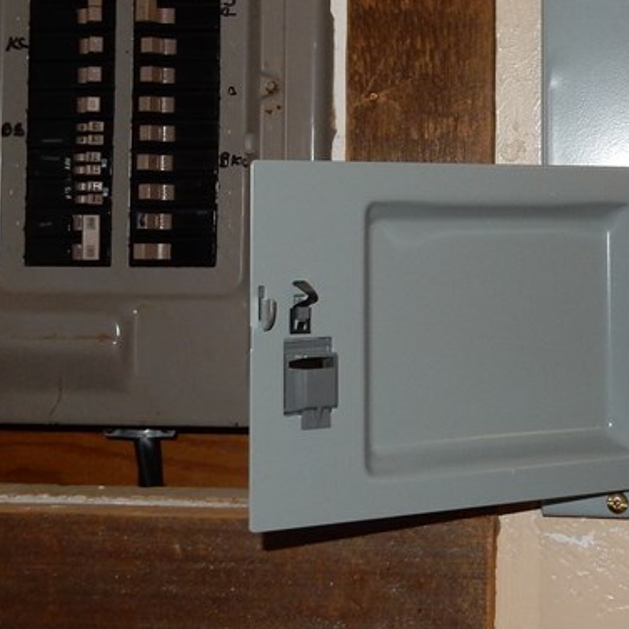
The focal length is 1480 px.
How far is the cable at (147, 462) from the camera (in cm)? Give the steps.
Edges: (149, 430), (150, 488)
True size ≈ 3.9 cm
Apparent size = √((150 - 149)² + (488 - 430)²) = 58 px
Distance from the camera = focal length · true size / apparent size = 1480 · 3.9 / 58 = 99.5 cm
